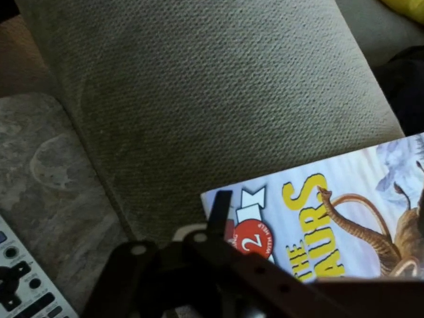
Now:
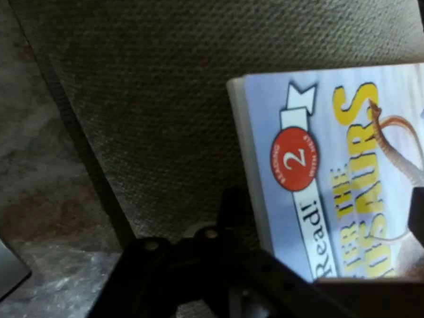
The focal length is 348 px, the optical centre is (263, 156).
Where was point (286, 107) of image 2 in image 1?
[241, 206]
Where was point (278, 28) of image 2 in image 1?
[238, 150]
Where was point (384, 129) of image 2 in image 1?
[337, 206]
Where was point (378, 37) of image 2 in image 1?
[324, 136]
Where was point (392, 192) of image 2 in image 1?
[353, 256]
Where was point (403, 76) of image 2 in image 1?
[351, 161]
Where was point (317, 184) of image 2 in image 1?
[274, 258]
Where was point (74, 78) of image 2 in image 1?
[120, 198]
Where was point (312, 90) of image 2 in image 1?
[262, 190]
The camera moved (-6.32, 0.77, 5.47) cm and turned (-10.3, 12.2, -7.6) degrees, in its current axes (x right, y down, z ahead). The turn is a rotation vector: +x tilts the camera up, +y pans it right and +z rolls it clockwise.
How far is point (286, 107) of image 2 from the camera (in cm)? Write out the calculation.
Same point in image 1: (241, 206)
Lens distortion: small
With the camera's turn undone = (241, 206) rotated by (10.3, -12.2, 7.6) degrees = (162, 135)
Shift in x = 162 − 286 = -124 px
Pixels from centre = 162 − 263 = -101 px
Depth = (focal length × move right − pixels from centre × move ahead) ÷ shift = (348 × (-6.32) − (-101) × 5.47) ÷ (-124) = (-2199.36 − (-552.47)) ÷ (-124) = -1646.89 ÷ (-124) = 13.3 cm
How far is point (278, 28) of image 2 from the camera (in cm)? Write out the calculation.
Same point in image 1: (238, 150)
Lens distortion: small
With the camera's turn undone = (238, 150) rotated by (10.3, -12.2, 7.6) degrees = (165, 76)
Shift in x = 165 − 278 = -113 px
Pixels from centre = 165 − 263 = -98 px
Depth = (focal length × move right − pixels from centre × move ahead) ÷ shift = (348 × (-6.32) − (-98) × 5.47) ÷ (-113) = (-2199.36 − (-536.06)) ÷ (-113) = -1663.3 ÷ (-113) = 14.7 cm
